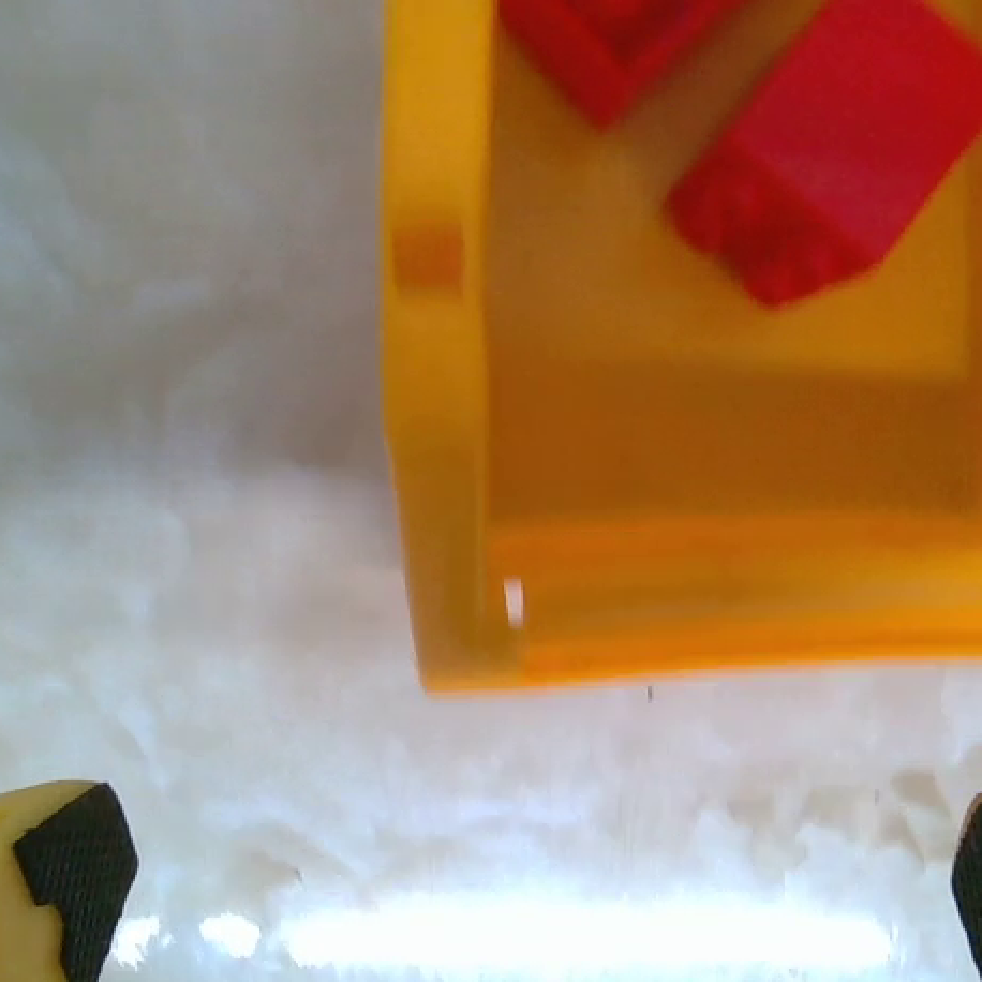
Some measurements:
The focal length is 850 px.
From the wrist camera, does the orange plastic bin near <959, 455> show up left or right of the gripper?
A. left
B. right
B.
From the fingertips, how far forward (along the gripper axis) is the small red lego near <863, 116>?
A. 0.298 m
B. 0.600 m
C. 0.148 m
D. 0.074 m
D.
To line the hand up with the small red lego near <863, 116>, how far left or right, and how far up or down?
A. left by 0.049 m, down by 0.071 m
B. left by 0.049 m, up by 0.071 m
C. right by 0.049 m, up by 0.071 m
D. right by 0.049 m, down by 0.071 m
C.
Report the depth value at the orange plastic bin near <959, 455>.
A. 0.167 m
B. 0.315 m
A.
